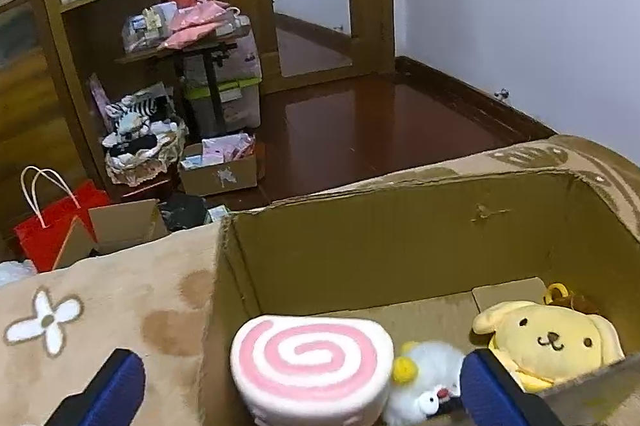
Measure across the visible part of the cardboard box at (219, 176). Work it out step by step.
True size ~ 23.3 cm
Edge pixels: (181, 181), (257, 172)
Size in pixels = sqrt((257 - 181)**2 + (181 - 172)**2) = 77 px
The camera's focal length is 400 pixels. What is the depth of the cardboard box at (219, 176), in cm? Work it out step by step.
Distance from the camera = focal length * true size / size in pixels = 400 * 23.3 / 77 = 121.0 cm
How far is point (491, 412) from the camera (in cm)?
8.5
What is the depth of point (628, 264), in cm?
18.0
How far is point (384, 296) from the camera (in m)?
0.290
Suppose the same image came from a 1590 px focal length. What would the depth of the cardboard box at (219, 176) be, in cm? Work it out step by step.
Distance from the camera = focal length * true size / size in pixels = 1590 * 23.3 / 77 = 481.1 cm
